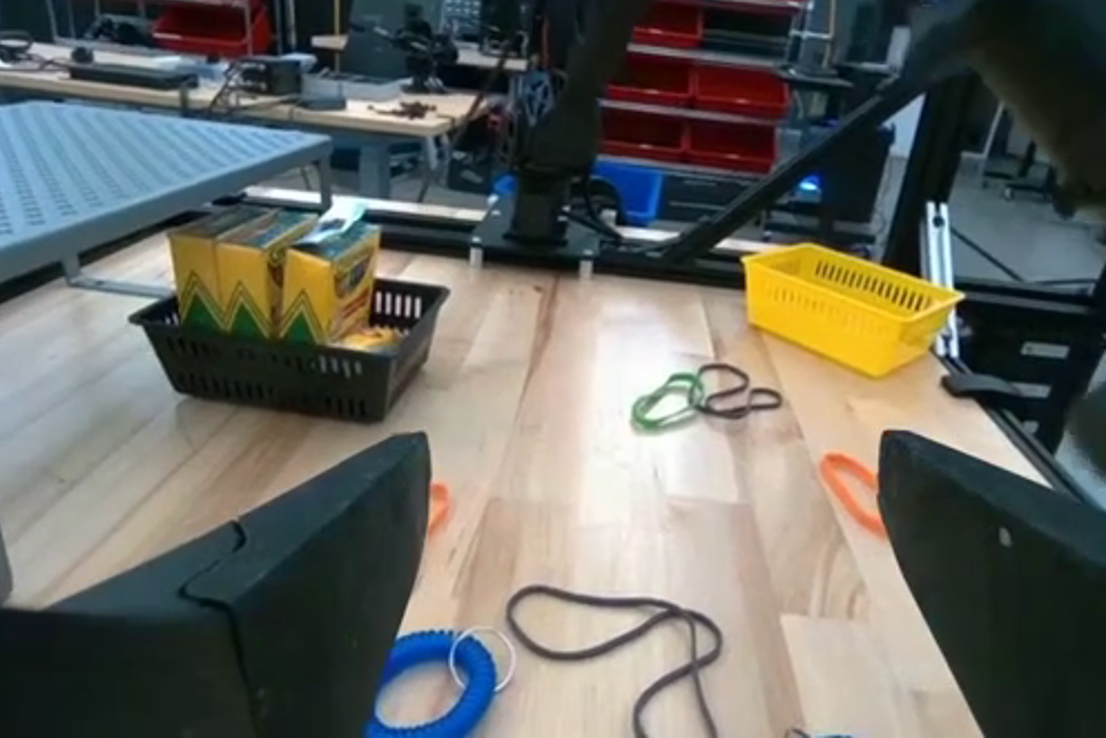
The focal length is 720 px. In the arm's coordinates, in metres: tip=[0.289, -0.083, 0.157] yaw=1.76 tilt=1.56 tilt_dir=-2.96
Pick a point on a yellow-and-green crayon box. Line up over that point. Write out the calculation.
Yellow-and-green crayon box: at (255, 246)
Where the gripper would land: below the image
Gap right in the image: about -0.191 m
Gap up in the image: about 0.292 m
Image right, in the arm's axes = (cos(yaw), sin(yaw)) = (cos(1.76), sin(1.76)) = (-0.188, 0.982)
Image up, in the arm's axes = (-sin(yaw), cos(yaw)) = (-0.982, -0.188)
Move = gap right * image right + gap up * image up = -0.191 * (-0.188, 0.982) + 0.292 * (-0.982, -0.188) = (-0.251, -0.242) m
Goal = tip + move = (0.289, -0.083) + (-0.251, -0.242) = (0.038, -0.325) m
Length of the move = sqrt((-0.251)^2 + (-0.242)^2) = 0.349 m
Lined up before the move (within 0.02 m)? 0.349 >= 0.02, so no
